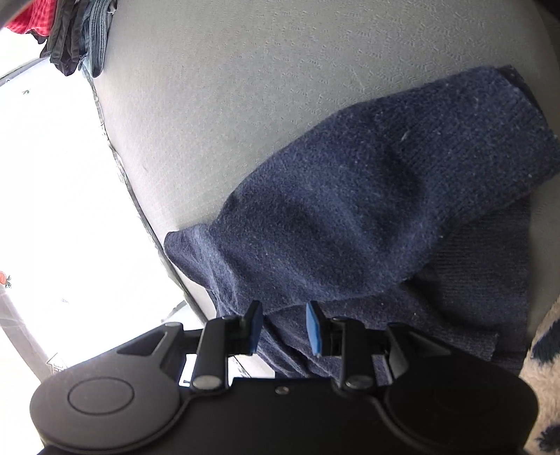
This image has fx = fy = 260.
how far the surface at x=112, y=68 from the surface at x=302, y=53
A: 47.5 centimeters
B: 23.8 centimeters
A
camera to the surface at x=112, y=68 distance pls
A: 34.9 centimeters
B: 57.1 centimeters
A
Give the 3D distance separating the surface at x=481, y=373 and the surface at x=130, y=146.
A: 9.5 centimeters
B: 17.7 centimeters
C: 62.0 centimeters
D: 33.2 centimeters
C
